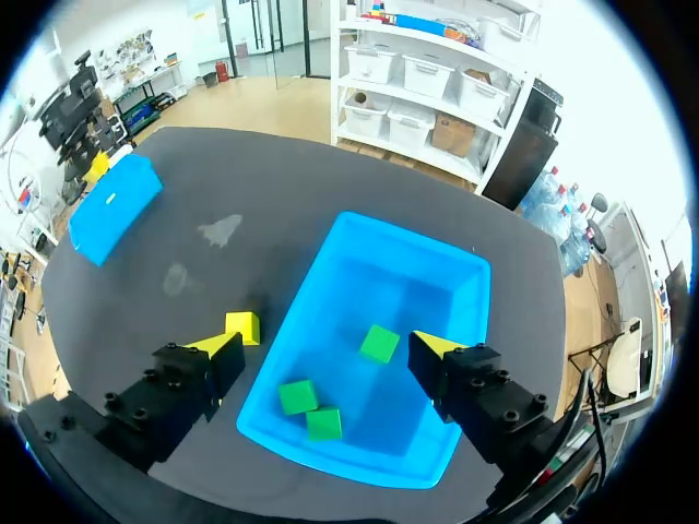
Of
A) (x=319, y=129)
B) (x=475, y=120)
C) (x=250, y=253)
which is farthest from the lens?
(x=319, y=129)

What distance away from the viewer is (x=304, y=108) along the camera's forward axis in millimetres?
1999

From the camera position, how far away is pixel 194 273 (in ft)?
0.91

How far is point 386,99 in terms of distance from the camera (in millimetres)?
1232

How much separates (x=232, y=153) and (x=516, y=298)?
0.58 meters

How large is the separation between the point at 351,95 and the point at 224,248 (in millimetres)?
1447

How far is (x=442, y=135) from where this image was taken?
126.0cm

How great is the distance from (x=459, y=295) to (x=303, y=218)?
0.23m

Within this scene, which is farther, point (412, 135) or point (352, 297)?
point (412, 135)

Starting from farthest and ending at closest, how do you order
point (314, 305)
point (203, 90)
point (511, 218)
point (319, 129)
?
point (203, 90), point (319, 129), point (511, 218), point (314, 305)

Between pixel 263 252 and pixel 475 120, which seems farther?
pixel 475 120

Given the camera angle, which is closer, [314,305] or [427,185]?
[314,305]

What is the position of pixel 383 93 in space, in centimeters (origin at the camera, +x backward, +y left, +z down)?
(-108.2, -27.9, -94.1)

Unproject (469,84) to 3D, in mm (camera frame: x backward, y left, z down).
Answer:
(-821, -710, -910)

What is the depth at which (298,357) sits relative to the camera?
0.721 ft

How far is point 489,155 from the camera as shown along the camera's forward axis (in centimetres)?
121.4

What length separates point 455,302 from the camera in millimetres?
241

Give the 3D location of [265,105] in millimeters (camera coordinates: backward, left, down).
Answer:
(-2091, 775, -1664)

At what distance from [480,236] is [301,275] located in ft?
0.90

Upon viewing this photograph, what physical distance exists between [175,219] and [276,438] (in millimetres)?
365

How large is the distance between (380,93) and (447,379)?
1.57 metres

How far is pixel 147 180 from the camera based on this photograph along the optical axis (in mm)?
317

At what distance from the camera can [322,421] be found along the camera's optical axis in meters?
0.16
